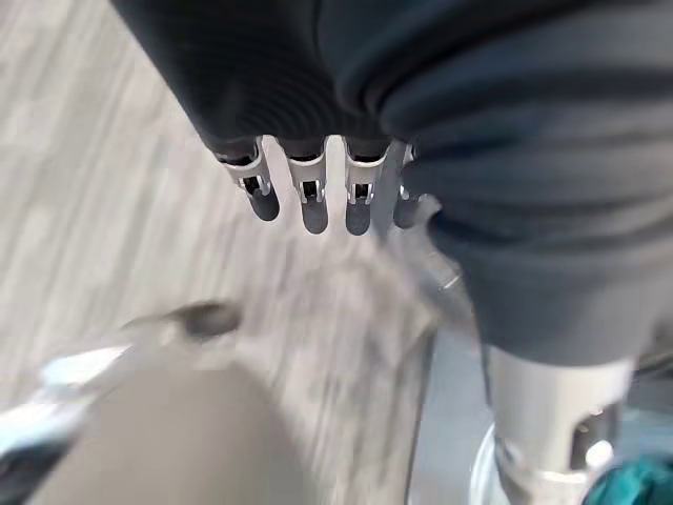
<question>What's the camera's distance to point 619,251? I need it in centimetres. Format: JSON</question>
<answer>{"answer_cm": 5.5}</answer>
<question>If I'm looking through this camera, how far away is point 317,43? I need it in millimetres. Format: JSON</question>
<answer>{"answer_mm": 64}</answer>
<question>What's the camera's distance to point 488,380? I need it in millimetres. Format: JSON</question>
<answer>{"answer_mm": 91}</answer>
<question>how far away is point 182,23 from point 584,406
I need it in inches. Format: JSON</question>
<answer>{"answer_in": 4.6}</answer>
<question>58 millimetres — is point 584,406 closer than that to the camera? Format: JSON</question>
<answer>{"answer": false}</answer>
